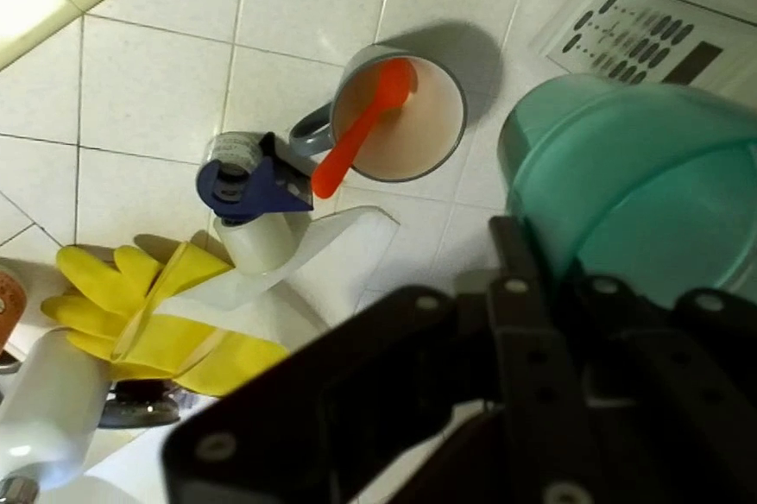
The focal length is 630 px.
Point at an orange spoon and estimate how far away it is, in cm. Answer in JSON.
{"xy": [391, 97], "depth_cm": 49.6}
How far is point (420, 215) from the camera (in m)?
0.60
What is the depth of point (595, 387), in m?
0.12
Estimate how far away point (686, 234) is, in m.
0.20
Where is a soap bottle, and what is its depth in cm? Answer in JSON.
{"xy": [42, 427], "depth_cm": 48.6}
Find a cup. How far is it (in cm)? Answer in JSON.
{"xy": [411, 144], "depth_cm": 48.8}
